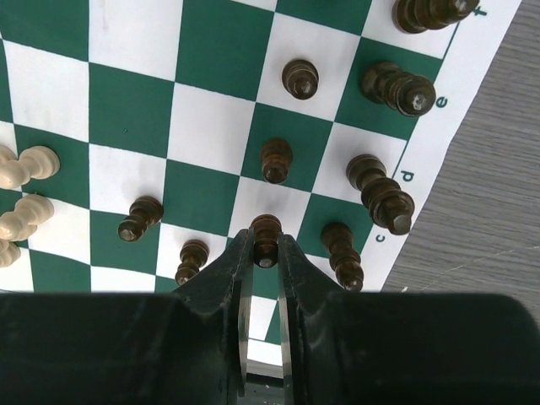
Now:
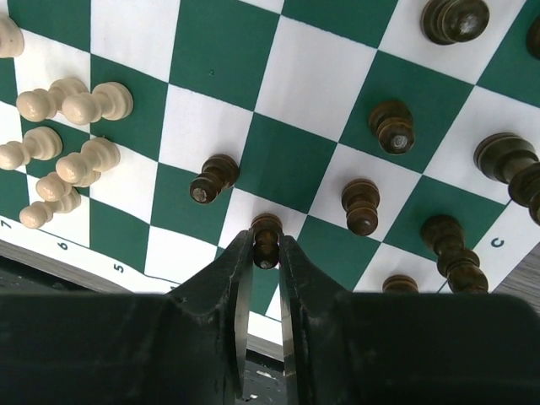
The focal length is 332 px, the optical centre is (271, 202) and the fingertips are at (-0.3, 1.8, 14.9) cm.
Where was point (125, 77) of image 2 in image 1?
[48, 141]
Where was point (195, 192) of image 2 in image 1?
[123, 233]
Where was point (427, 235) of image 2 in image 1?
[323, 240]
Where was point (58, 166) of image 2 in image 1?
out of view
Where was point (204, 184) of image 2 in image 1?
[130, 226]
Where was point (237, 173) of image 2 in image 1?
[161, 210]
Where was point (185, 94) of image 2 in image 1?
[105, 151]
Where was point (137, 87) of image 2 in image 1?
[61, 148]
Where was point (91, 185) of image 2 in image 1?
[29, 237]
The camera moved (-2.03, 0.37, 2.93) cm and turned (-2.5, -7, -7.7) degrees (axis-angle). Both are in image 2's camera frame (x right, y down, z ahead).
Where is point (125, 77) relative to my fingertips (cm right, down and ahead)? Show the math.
Match in image 1: (48, 141)
Lens distortion: small
Without the rotation = (48, 141) rotated by (2.5, 7, 7.7) degrees = (111, 105)
Parallax in y = 105 − 77 = 28 px
Pixels from centre = 105 − 202 = -97 px
Depth = (focal length × move down − pixels from centre × move ahead) ÷ parallax = (332 × 0.37 − (-97) × 2.93) ÷ 28 = (122.84 − (-284.21)) ÷ 28 = 407.05 ÷ 28 = 14.5 cm
Right of the camera = (x − centre x) × depth ÷ focal length = (125 − 271) × 14.5 ÷ 332 = -6.4 cm
Down from the camera = (y − centre y) × depth ÷ focal length = (77 − 202) × 14.5 ÷ 332 = -5.5 cm
From the fingertips = (right, down, depth) − fingertips = (-6.4, -5.5, 14.5) − (-0.3, 1.8, 14.9) = (-6.1, -7.3, -0.4) cm
Is that point where the fingertips would close? no
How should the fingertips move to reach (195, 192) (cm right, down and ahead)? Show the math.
Match in image 1: (123, 233)
Lens distortion: small
Without the rotation = (123, 233) rotated by (2.5, 7, 7.7) degrees = (168, 201)
Parallax in x = 168 − 195 = -27 px
Pixels from centre = 168 − 271 = -103 px
Depth = (focal length × move right − pixels from centre × move ahead) ÷ parallax = (332 × (-2.03) − (-103) × 2.93) ÷ (-27) = (-673.96 − (-301.79)) ÷ (-27) = -372.17 ÷ (-27) = 13.8 cm
Right of the camera = (x − centre x) × depth ÷ focal length = (195 − 271) × 13.8 ÷ 332 = -3.2 cm
Down from the camera = (y − centre y) × depth ÷ focal length = (192 − 202) × 13.8 ÷ 332 = -0.4 cm
From the fingertips = (right, down, depth) − fingertips = (-3.2, -0.4, 13.8) − (-0.3, 1.8, 14.9) = (-2.9, -2.2, -1.1) cm
Is that point where the fingertips would close? no
